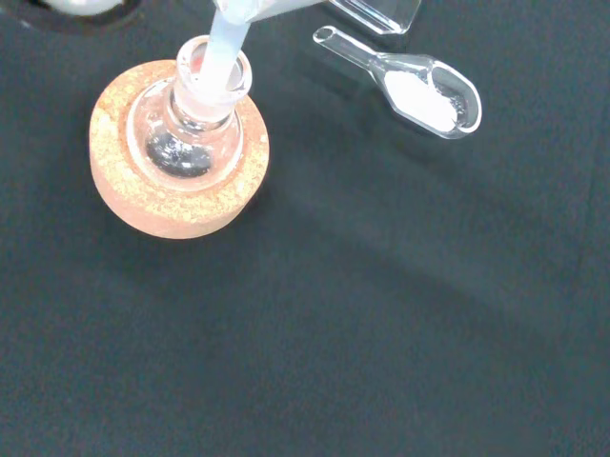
Question: Need the closer of the scoop seen at 426,89 and the spot at pixel 148,434 to the camera.
Answer: spot at pixel 148,434

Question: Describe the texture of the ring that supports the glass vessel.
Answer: Speckled and grainy, like cork.

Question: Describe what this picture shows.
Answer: A round glass flask sits in a cork ring on a dark surface with something pale at its mouth, near a clear scoop holding a white substance.

Question: which is nearer, the spot at pixel 42,322 or the spot at pixel 529,111
Answer: spot at pixel 42,322

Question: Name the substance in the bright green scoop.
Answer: The scoop is clear, not green; it holds a white substance.

